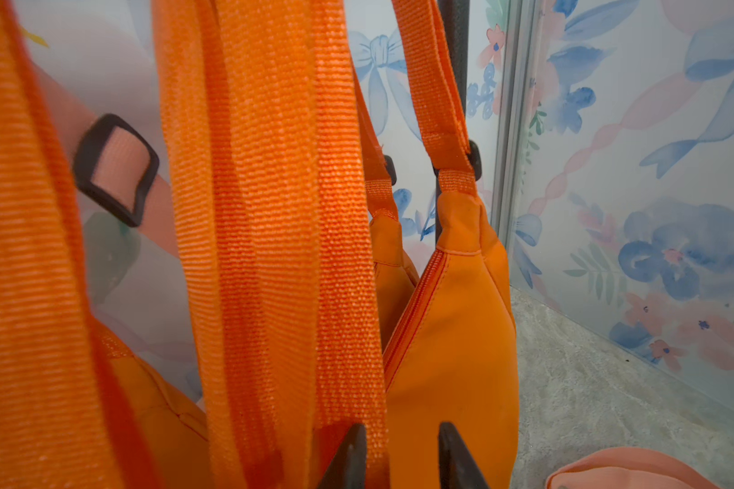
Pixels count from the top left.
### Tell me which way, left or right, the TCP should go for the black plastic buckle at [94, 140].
left

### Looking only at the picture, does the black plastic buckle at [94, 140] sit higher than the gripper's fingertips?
yes

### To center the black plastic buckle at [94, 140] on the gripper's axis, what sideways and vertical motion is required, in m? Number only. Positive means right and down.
[-0.124, -0.074]

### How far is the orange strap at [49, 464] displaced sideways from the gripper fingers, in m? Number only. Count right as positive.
-0.075

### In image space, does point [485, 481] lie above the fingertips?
no

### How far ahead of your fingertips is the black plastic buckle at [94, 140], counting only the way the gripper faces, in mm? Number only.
67

